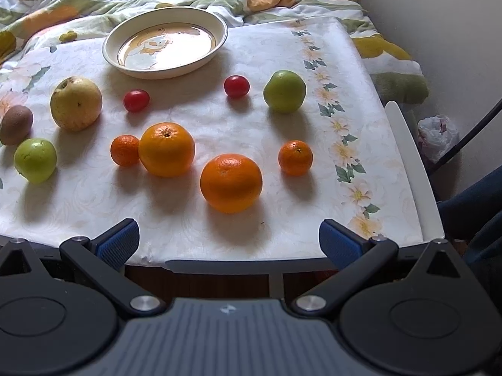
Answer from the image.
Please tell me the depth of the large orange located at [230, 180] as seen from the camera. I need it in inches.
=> 9.6 in
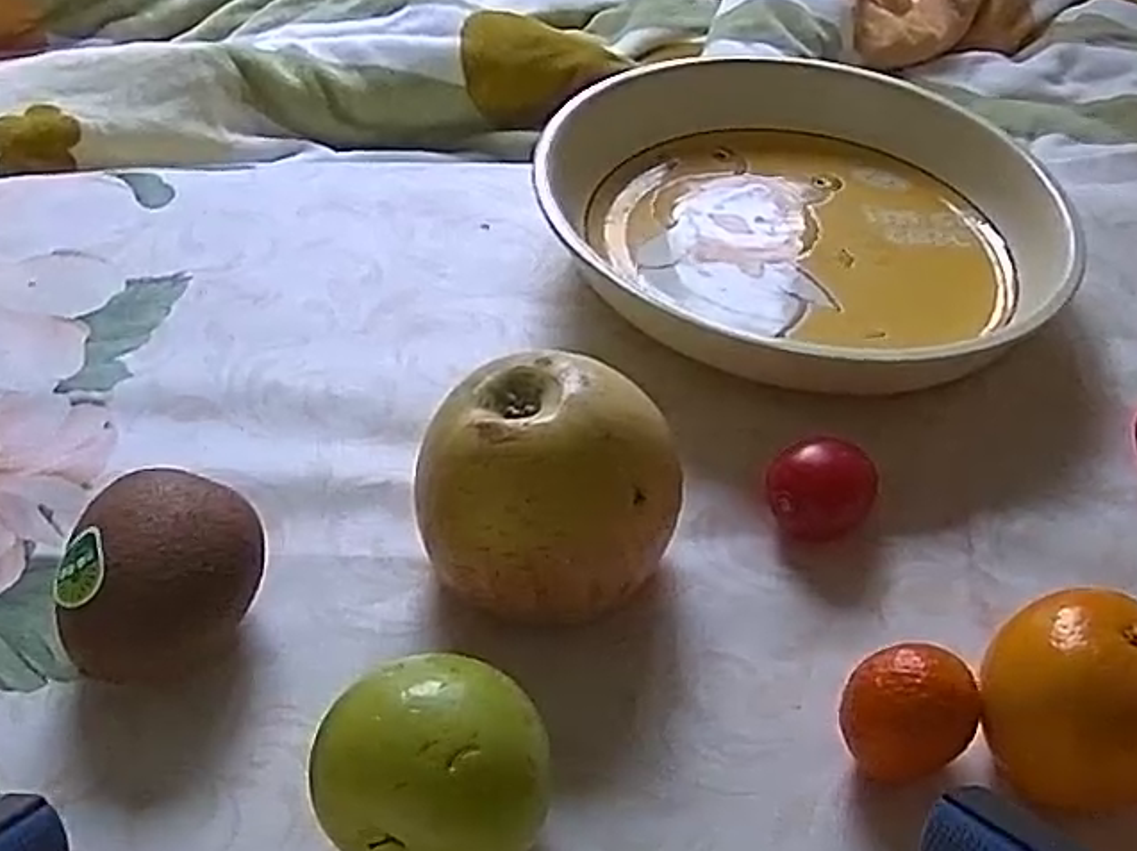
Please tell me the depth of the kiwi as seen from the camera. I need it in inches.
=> 12.5 in
